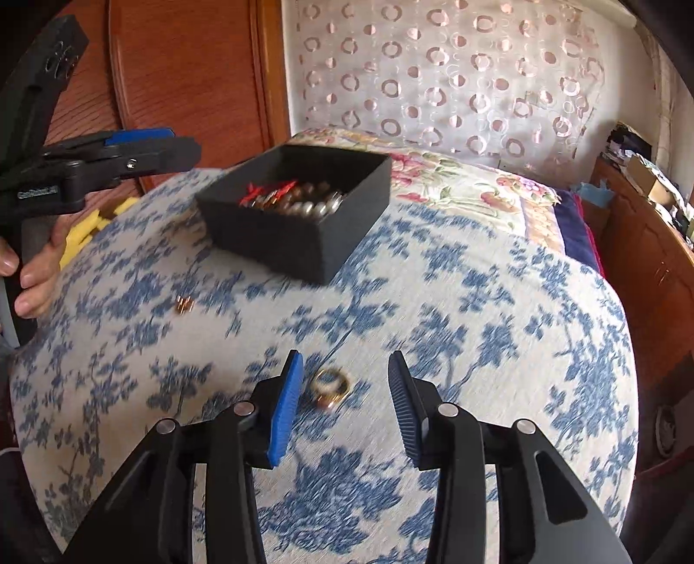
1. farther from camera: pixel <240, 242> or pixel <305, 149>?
pixel <305, 149>
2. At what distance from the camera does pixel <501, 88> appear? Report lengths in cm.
114.7
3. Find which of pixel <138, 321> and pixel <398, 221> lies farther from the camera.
pixel <398, 221>
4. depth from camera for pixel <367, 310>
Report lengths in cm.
17.5
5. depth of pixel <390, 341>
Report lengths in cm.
15.9
